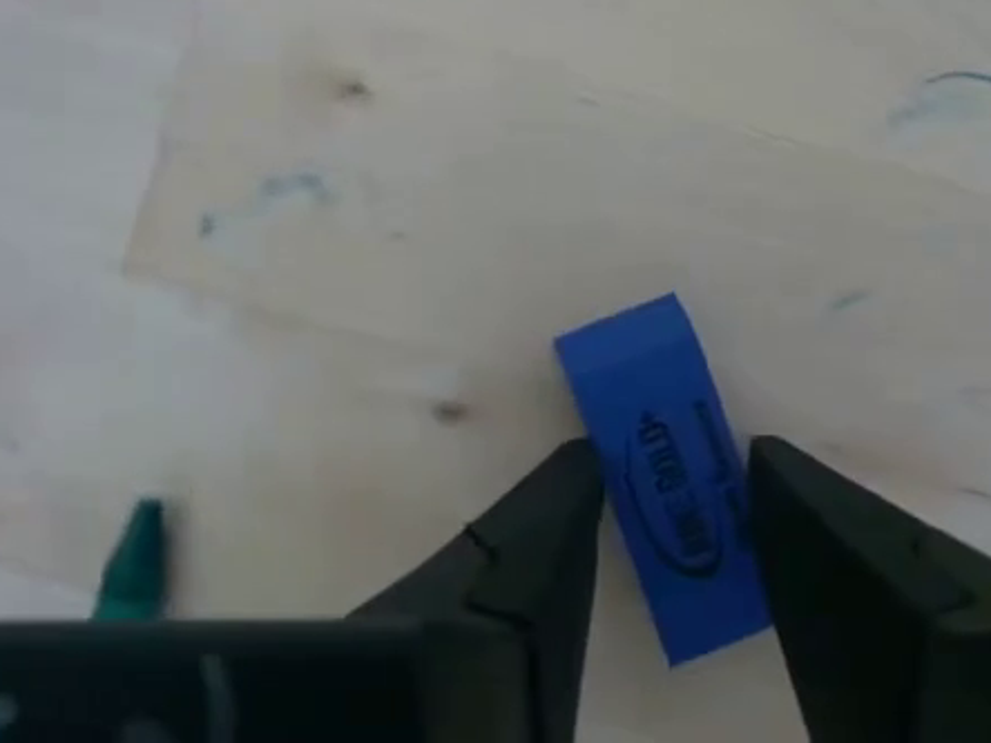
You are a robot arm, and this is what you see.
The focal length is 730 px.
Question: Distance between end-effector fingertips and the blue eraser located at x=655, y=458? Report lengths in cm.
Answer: 2.1 centimetres

